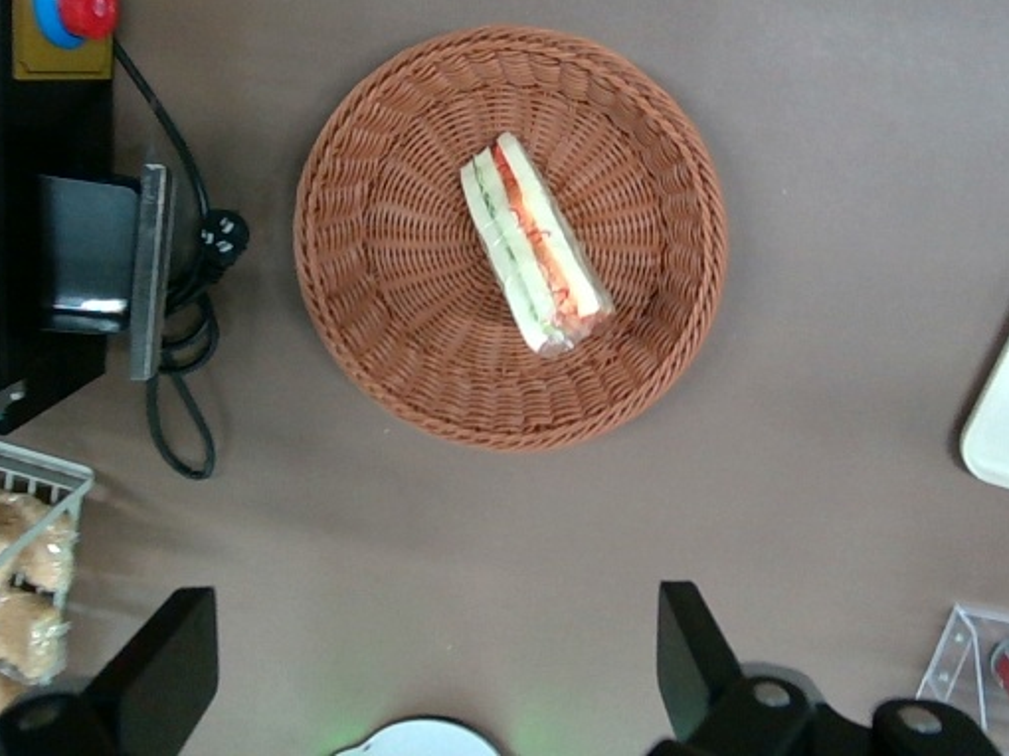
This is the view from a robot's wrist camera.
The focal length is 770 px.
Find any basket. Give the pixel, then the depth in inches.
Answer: x=384, y=341, 22.3 inches
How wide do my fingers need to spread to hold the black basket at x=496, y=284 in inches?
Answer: Black basket not visible
